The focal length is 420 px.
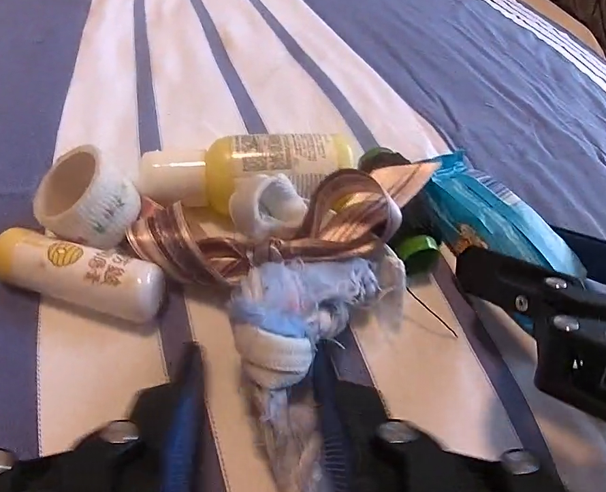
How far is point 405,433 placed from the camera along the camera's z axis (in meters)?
0.079

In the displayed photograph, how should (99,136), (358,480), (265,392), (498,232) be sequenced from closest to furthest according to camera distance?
(358,480) < (265,392) < (498,232) < (99,136)

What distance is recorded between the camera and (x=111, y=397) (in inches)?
4.27

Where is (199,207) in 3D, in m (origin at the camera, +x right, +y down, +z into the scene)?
(-0.039, -0.015, 0.157)

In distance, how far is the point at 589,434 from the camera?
120 millimetres

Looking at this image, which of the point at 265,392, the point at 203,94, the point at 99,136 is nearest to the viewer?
the point at 265,392

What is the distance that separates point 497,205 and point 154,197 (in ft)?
0.450

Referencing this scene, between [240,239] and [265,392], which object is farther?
[240,239]

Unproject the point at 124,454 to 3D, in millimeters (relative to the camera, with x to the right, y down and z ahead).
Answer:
(-34, 41, 69)

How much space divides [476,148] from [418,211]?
10.5 cm

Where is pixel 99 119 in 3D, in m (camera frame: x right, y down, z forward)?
(-0.104, -0.067, 0.192)

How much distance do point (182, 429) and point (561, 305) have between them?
107 mm

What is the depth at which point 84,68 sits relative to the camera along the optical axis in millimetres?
226

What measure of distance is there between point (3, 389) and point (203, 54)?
23.3 centimetres

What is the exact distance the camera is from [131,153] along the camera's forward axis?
0.178 metres

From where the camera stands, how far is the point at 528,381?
13.4 cm

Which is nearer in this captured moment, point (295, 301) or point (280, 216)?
point (295, 301)

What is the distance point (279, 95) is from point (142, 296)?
0.502 feet

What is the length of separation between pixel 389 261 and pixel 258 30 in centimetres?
23.5

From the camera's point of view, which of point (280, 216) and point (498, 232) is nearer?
point (280, 216)

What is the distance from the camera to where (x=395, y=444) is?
75 millimetres

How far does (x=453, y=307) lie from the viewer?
152 millimetres

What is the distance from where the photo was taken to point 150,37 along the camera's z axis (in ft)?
0.868
